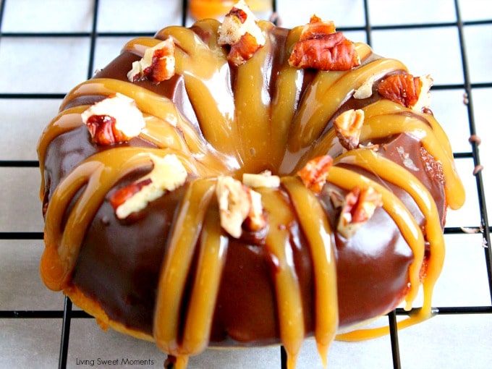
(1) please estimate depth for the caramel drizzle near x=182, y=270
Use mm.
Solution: Close to 179 mm.
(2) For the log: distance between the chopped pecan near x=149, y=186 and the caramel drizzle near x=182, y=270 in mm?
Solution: Looks like 17 mm.
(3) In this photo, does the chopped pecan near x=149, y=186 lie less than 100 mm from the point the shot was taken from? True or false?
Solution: False.
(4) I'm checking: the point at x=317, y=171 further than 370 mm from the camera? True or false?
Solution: False.
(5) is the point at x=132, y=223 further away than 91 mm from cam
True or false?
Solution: True.
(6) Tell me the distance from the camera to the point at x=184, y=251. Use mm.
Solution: It's 180 mm away.
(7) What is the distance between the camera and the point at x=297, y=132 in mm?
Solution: Roughly 210 mm.
